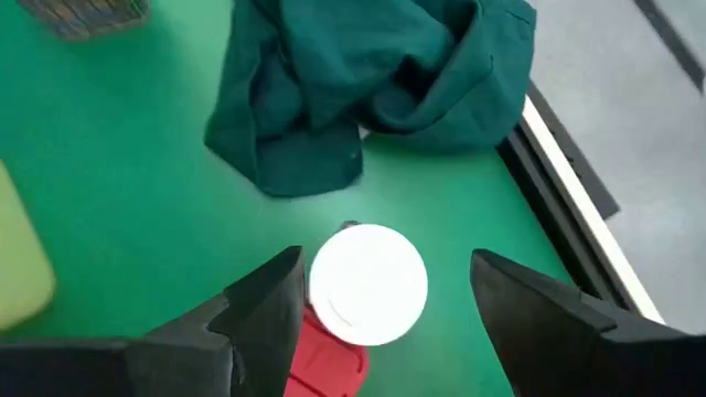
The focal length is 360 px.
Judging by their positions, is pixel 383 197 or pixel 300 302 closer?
pixel 300 302

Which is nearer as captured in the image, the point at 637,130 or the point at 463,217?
the point at 463,217

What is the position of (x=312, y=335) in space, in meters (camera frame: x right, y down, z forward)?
(-0.019, 0.060, 0.158)

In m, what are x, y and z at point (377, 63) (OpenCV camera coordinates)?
(0.012, -0.077, 0.199)

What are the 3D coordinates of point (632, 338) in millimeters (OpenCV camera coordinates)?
(44, 22, 56)

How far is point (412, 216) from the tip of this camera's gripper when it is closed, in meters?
0.151

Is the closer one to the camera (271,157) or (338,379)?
(338,379)

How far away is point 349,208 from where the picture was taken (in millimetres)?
254

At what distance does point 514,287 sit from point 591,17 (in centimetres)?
170.4

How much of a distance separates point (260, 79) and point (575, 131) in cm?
133.7

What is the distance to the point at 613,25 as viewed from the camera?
135.7 cm

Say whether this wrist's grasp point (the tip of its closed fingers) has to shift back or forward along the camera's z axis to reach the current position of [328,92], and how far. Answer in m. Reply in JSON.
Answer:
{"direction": "forward", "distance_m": 0.101}

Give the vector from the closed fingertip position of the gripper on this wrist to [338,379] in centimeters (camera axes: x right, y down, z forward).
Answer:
(-1.8, 6.0, 4.7)

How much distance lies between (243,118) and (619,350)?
0.225 m

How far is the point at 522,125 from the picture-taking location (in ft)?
0.848

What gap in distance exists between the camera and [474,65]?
211mm

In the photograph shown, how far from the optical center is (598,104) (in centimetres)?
128.7

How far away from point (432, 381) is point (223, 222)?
0.178 meters

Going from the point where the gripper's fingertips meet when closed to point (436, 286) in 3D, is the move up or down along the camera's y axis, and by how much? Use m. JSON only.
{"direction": "down", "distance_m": 0.041}

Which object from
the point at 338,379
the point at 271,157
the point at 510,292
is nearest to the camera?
the point at 510,292

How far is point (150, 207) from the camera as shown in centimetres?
24.2

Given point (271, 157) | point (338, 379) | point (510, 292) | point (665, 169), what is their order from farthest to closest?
point (665, 169) > point (271, 157) > point (338, 379) > point (510, 292)

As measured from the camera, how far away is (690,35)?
4.513ft

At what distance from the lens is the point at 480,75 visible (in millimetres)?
217

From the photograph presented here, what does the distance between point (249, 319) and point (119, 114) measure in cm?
25.3

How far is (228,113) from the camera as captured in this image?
0.234 metres

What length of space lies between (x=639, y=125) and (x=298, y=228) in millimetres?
1518
